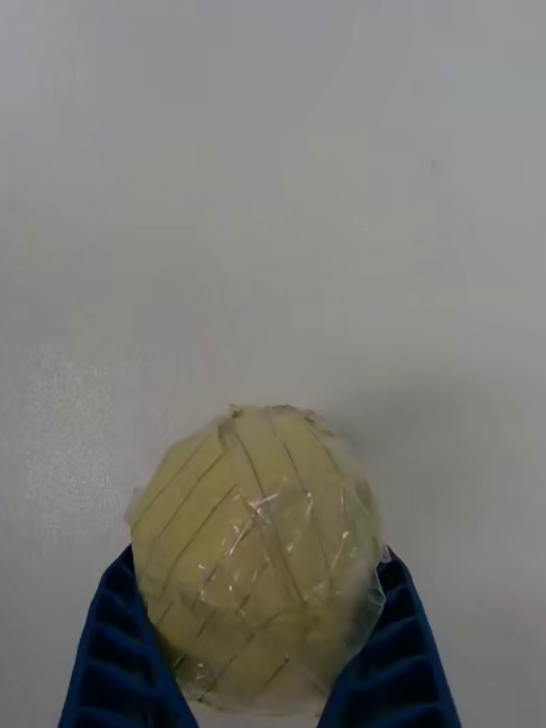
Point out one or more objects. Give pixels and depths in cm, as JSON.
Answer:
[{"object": "trash", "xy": [256, 555], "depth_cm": 9.2}]

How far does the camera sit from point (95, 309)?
0.16m

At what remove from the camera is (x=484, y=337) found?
175mm

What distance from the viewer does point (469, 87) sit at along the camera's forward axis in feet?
0.64

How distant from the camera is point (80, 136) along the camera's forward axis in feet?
0.57

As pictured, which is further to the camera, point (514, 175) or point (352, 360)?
point (514, 175)

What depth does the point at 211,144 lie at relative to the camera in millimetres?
179

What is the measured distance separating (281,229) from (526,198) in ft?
0.29

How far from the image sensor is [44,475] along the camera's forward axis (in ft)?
0.49

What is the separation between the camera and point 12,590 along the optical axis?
0.14m

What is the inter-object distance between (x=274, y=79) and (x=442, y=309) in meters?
0.10

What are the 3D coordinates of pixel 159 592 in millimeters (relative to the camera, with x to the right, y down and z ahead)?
(-22, 45, 99)

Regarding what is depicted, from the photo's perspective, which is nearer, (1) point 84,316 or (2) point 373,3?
(1) point 84,316

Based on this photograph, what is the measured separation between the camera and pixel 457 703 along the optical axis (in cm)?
15.0

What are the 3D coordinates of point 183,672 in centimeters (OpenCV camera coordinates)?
(-1.8, 6.2, 10.0)

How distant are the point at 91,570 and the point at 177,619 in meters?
0.06
